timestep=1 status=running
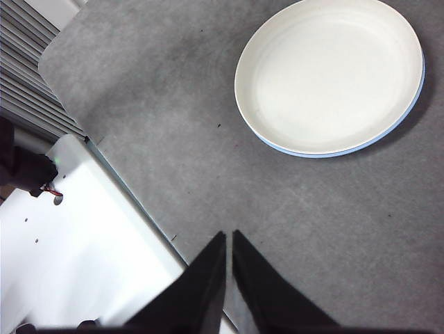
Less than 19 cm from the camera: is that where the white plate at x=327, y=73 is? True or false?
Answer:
False.
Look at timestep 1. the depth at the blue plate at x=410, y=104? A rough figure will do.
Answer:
31 cm.
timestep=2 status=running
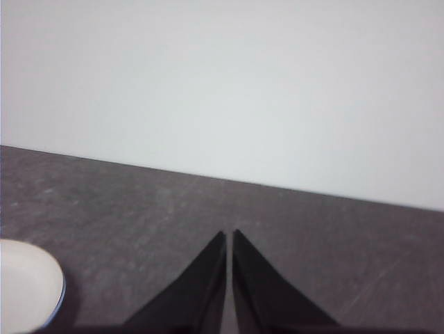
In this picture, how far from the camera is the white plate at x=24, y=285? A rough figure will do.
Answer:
37 cm.
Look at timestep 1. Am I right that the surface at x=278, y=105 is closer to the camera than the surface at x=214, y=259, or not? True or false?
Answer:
False.
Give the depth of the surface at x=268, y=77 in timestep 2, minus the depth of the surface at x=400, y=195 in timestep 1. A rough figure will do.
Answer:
36 cm.
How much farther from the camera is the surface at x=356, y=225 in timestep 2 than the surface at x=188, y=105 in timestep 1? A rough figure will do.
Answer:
16 cm.
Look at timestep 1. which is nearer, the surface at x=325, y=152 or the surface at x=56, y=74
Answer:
The surface at x=325, y=152.
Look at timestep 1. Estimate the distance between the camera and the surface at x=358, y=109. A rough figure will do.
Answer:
35 cm.
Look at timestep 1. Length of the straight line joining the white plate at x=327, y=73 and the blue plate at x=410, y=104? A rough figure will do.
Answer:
10 cm.
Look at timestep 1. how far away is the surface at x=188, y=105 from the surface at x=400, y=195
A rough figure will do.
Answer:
29 cm.
